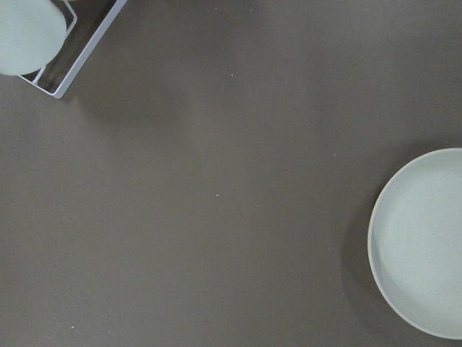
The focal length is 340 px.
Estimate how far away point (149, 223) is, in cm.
34.8
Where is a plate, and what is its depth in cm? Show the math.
Position in the image: (425, 242)
Edge pixels: (414, 159), (414, 327)
Apparent size = 327 - 159 = 168 px
Real size: about 17.8 cm
Depth = focal length * real size / apparent size = 340 * 17.8 / 168 = 36.0 cm
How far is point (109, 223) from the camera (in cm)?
34.6
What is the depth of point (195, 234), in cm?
35.1
